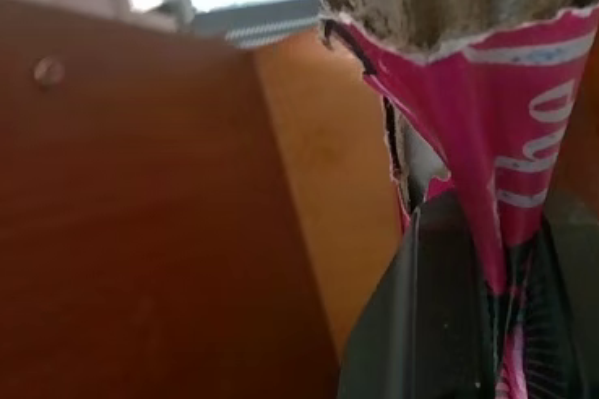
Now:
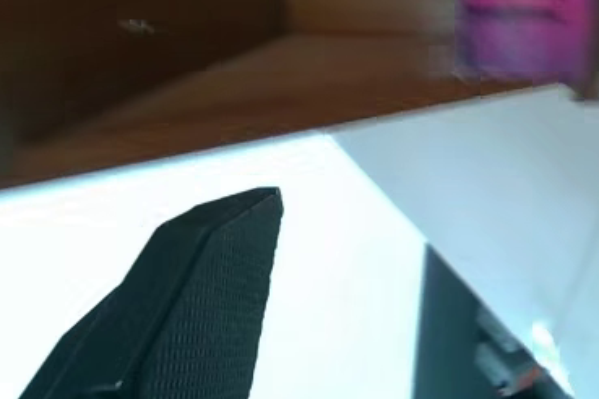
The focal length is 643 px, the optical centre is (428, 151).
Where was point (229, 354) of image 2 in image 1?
on the gripper
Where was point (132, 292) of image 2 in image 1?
on the gripper
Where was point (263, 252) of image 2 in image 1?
on the gripper
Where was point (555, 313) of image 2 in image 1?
out of view
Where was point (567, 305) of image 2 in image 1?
out of view
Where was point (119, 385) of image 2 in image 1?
on the gripper
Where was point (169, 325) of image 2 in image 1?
on the gripper
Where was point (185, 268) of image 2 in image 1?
on the gripper
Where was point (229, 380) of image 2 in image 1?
on the gripper
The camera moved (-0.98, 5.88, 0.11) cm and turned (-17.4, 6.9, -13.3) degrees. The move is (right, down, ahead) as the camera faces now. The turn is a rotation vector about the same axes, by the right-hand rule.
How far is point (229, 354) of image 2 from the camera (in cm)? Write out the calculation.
In image 1: it moves with the camera, so can't triangulate
Depth ≈ 8.1 cm
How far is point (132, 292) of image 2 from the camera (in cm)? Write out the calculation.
In image 1: it moves with the camera, so can't triangulate
Depth ≈ 7.0 cm
